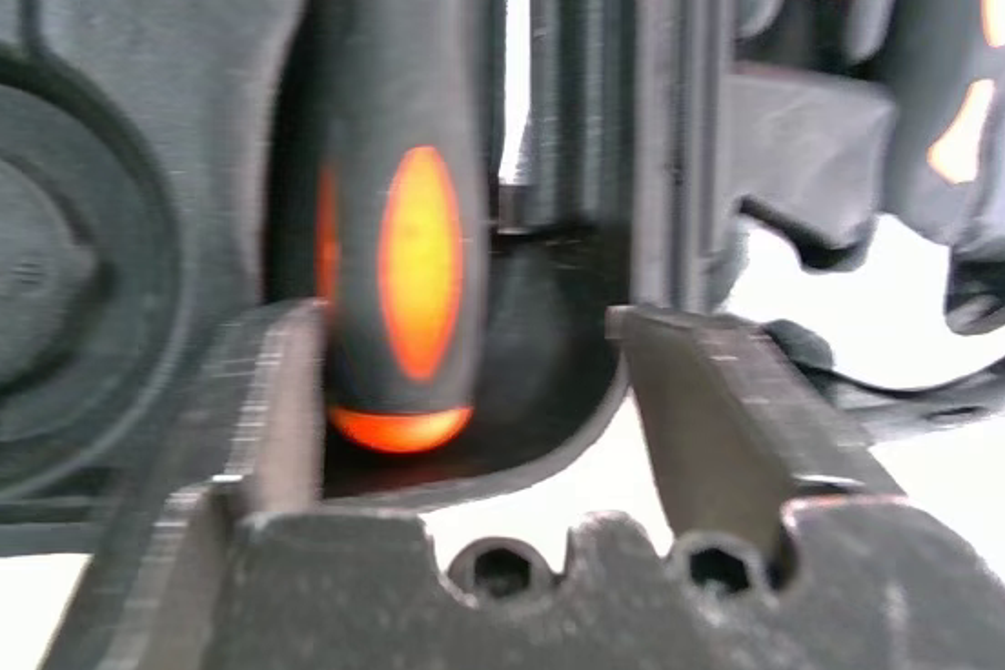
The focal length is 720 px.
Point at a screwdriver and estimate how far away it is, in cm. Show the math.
Position in the image: (403, 175)
Endpoints: (323, 162), (481, 162)
Apparent span = 481 - 323 = 158 px
Actual span: about 2.6 cm
Depth = focal length * actual span / apparent span = 720 * 2.6 / 158 = 11.8 cm
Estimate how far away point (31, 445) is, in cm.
9.7
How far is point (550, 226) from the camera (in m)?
0.132
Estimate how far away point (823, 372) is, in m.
0.162
